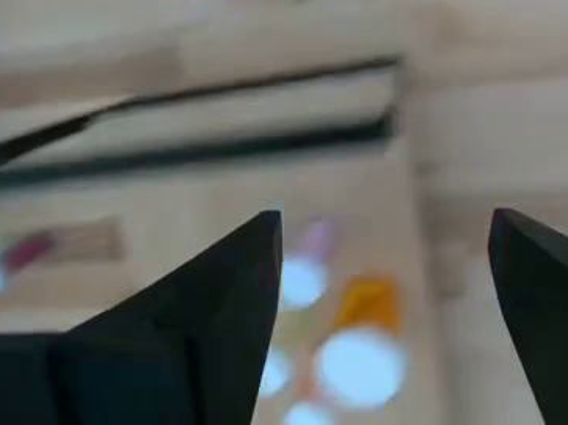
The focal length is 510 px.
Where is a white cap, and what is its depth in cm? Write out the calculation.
Pixel: (360, 356)
Endpoints: (316, 368), (405, 368)
Span in pixels = 405 - 316 = 89 px
Physical span: about 4.7 cm
Depth = focal length * physical span / span in pixels = 510 * 4.7 / 89 = 26.9 cm
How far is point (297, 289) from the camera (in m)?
0.260
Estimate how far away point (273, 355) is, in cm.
28.6
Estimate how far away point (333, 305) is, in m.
0.335
